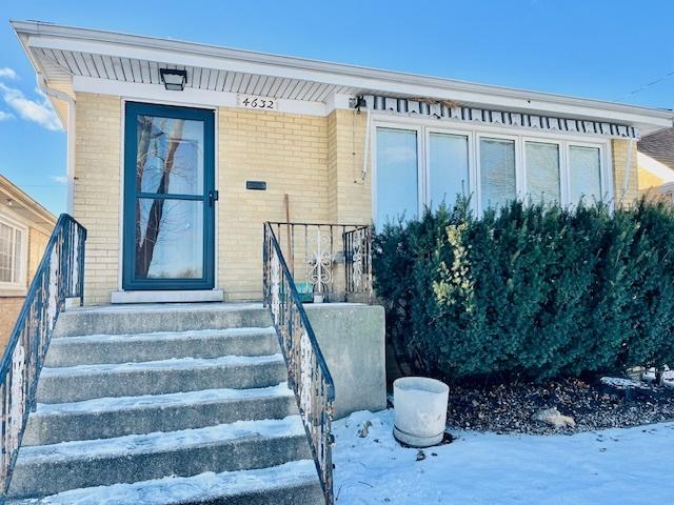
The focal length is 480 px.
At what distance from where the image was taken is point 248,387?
3.40m

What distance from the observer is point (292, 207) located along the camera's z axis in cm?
587

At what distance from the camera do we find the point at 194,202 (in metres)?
5.58

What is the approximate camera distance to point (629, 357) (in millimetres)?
5031

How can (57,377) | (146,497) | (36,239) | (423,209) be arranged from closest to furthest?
(146,497) < (57,377) < (423,209) < (36,239)

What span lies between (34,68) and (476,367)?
5.43 metres

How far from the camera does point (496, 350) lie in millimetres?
4434

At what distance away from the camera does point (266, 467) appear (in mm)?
2861

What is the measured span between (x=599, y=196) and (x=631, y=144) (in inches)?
33.7

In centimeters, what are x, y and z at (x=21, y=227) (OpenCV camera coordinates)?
(-737, -58, 1121)

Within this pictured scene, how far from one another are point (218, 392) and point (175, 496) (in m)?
0.81

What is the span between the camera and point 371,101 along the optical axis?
5.76 metres

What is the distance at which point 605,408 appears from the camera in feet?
15.4

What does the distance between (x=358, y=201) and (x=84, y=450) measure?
3974mm

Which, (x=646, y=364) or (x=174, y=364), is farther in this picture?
(x=646, y=364)

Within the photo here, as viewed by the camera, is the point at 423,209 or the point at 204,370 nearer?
the point at 204,370

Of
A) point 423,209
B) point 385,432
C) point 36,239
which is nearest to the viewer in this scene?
point 385,432

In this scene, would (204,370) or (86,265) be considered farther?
(86,265)

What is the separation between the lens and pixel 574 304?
4633mm

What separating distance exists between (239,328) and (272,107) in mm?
3073

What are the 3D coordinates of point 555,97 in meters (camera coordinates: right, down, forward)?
(2.85, -2.02, 6.25)

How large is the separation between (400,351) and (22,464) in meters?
3.58

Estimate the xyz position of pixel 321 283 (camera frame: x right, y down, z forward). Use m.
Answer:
(-0.18, 0.36, 5.58)
